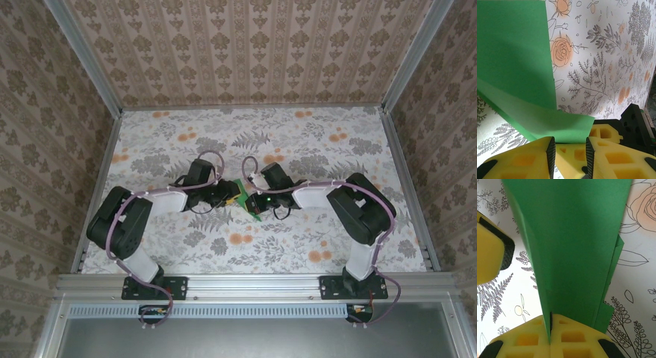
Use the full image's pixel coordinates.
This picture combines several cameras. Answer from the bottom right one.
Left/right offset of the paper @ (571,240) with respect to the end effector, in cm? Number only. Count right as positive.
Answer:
1.4
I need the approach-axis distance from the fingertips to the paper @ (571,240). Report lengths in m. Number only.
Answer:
0.025
